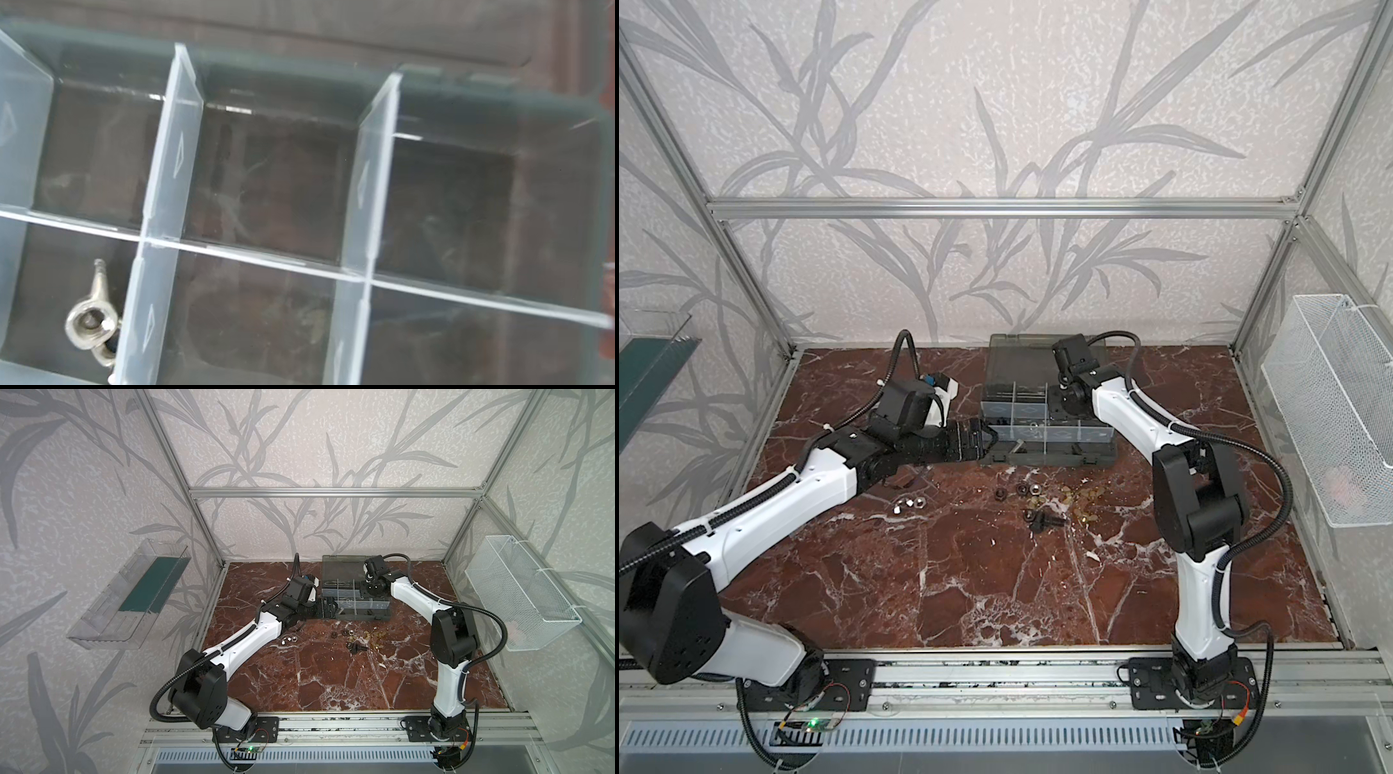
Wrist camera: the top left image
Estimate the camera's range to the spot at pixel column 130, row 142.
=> about 19.2 centimeters
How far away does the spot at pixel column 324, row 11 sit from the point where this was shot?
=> about 20.9 centimeters
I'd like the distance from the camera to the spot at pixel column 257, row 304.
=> about 18.8 centimeters
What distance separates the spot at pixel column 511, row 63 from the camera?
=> about 21.4 centimeters
